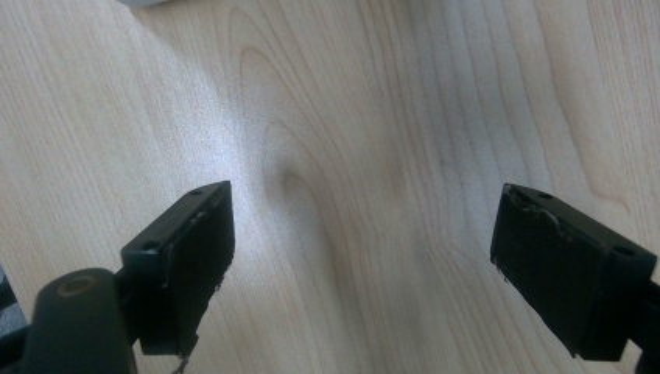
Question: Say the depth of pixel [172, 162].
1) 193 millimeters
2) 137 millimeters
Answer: 2

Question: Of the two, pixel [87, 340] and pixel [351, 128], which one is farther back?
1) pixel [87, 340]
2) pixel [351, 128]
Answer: 2

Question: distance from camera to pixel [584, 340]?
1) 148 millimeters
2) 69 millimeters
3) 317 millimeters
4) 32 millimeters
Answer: 2

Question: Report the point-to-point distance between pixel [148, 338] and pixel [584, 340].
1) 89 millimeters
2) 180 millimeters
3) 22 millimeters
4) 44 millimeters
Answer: 1

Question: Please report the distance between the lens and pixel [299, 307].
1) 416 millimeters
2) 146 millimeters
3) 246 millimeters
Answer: 2

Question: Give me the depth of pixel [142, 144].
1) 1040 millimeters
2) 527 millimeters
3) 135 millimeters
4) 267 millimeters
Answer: 3

